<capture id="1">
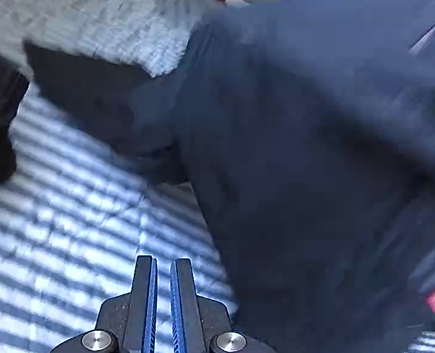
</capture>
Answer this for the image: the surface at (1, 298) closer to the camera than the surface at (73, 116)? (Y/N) Y
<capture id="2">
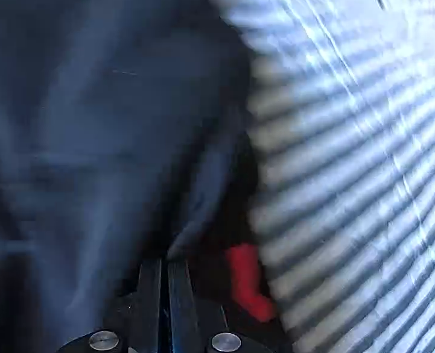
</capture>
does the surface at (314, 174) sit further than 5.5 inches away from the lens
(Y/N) Y
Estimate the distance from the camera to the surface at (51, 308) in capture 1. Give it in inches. 10.9 inches
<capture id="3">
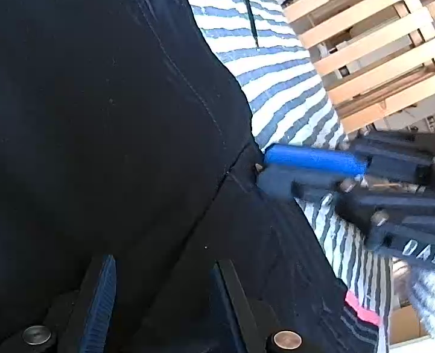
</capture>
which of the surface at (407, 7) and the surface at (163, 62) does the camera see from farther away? the surface at (407, 7)
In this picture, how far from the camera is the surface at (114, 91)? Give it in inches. 6.3 inches
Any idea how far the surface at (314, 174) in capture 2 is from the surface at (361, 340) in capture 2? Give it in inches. 6.1 inches
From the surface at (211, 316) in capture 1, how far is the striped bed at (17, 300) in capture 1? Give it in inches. 9.3 inches
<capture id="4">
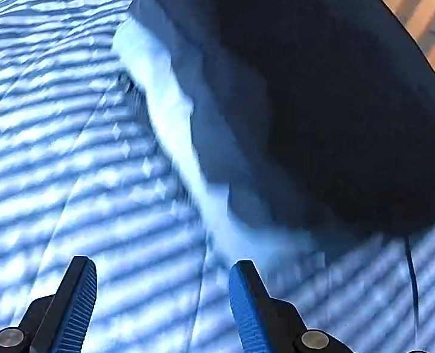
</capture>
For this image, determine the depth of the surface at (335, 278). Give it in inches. 10.4 inches
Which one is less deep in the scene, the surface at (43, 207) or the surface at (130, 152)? the surface at (43, 207)
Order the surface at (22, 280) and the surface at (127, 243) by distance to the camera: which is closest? the surface at (22, 280)
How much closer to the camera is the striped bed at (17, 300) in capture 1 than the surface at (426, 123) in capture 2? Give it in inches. 5.7 inches
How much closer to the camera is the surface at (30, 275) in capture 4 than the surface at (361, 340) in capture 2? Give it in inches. 3.8 inches
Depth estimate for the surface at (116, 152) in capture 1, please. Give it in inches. 17.4 inches
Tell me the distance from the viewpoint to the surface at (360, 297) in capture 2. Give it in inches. 11.8 inches
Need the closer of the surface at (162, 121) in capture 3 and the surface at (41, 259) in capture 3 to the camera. the surface at (41, 259) in capture 3
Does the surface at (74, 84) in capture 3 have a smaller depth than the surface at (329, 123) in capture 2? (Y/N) Y
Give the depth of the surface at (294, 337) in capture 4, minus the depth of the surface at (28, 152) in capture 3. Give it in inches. -1.3 inches
